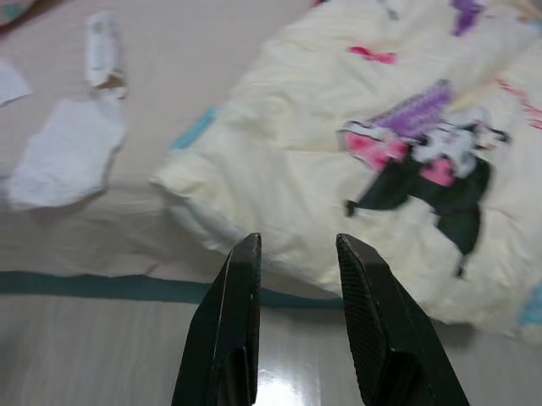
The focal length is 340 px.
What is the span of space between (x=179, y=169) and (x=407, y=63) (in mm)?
363

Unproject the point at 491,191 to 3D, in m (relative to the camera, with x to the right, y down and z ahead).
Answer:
(0.261, -0.011, 0.413)

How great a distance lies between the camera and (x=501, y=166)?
43.2 centimetres

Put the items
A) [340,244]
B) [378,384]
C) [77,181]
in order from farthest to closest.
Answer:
[77,181], [340,244], [378,384]

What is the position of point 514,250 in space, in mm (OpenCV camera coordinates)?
(279, 58, 400)

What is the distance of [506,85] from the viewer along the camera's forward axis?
1.781 ft

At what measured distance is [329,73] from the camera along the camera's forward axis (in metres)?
0.451

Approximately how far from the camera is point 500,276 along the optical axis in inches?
15.61

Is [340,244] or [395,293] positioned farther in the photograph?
[340,244]

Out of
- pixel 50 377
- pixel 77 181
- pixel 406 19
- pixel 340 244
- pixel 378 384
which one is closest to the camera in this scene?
pixel 378 384

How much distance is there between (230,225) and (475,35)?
1.861 feet

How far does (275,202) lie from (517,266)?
294 millimetres

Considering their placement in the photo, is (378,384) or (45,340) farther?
(45,340)

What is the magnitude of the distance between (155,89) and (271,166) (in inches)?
9.41

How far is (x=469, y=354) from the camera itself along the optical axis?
797 millimetres

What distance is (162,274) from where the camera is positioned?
58.9 centimetres

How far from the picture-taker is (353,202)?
375 mm

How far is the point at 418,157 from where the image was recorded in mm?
409

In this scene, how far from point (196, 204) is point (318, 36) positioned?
1.120 ft

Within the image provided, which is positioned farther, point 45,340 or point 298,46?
point 45,340

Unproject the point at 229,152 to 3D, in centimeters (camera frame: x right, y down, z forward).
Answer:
(-4.2, -4.6, 33.5)

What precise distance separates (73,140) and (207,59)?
0.229 metres

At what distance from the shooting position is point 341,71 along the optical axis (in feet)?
1.495
